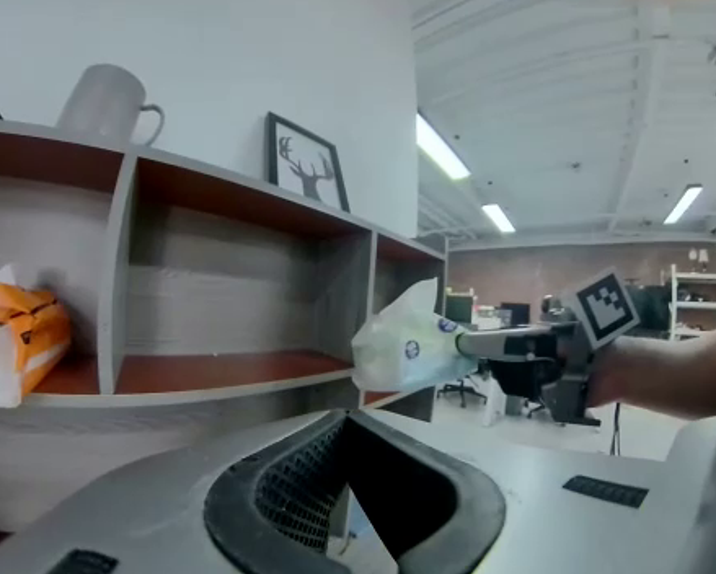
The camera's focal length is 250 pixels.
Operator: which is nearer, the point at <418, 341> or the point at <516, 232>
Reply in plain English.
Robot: The point at <418, 341> is the nearer one.
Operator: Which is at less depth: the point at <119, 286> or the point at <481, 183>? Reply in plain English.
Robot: The point at <119, 286> sits closer.
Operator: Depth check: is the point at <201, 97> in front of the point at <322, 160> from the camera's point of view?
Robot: Yep
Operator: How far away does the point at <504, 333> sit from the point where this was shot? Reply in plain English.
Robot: The camera is 24.6 cm from the point at <504, 333>.
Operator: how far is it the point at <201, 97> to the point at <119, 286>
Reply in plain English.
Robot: They're about 31.2 cm apart.
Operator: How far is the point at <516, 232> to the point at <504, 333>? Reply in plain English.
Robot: Straight line: 511.7 cm.
